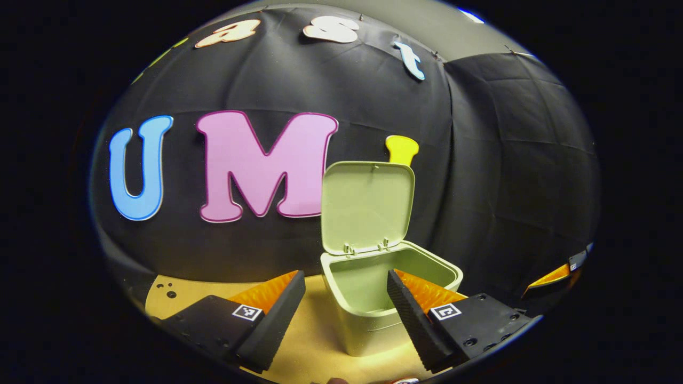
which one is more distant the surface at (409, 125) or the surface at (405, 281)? the surface at (409, 125)
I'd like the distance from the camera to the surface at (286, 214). 17.1 in
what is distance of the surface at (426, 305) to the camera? 3.0 in
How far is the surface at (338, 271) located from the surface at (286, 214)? 8.6 in
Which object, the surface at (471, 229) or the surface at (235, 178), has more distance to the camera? the surface at (471, 229)
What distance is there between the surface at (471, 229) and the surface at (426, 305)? 33.0 in
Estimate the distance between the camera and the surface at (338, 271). 12.6 in
